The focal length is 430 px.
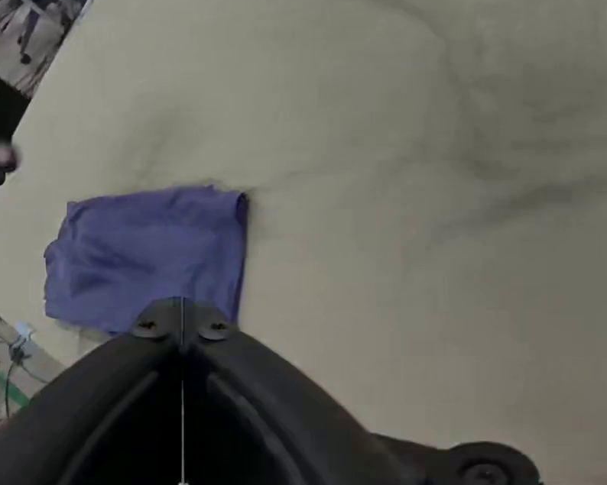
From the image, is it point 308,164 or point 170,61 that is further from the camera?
point 170,61

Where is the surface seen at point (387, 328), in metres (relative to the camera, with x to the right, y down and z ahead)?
(0.071, 0.074, 0.368)

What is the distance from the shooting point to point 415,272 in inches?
14.65

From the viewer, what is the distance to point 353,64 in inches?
18.23

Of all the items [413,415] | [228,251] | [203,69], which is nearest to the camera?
[413,415]

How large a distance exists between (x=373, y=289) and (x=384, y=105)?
18.3 cm

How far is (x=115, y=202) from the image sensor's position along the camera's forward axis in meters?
0.507

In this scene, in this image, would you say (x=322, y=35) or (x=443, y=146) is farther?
(x=322, y=35)

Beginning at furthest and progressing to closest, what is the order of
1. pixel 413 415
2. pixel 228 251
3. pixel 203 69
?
1. pixel 203 69
2. pixel 228 251
3. pixel 413 415

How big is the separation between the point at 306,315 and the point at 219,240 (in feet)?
0.401

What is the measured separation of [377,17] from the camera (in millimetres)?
466

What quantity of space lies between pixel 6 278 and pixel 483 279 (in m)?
0.692

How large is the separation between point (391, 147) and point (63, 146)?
22.98 inches

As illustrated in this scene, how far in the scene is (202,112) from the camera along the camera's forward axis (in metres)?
0.544

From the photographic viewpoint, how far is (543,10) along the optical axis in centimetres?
37.3

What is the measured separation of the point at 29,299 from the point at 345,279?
48.3 cm

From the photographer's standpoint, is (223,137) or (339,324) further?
(223,137)

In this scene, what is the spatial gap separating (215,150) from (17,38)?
2754mm

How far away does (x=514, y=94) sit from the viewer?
37.0 centimetres

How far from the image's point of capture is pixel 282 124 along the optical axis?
48.1cm

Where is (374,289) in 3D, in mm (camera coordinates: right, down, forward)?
(62, 42, 383)

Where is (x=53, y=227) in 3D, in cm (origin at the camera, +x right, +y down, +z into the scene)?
(-38.5, -0.6, 60.9)

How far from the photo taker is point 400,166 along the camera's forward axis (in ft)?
1.329
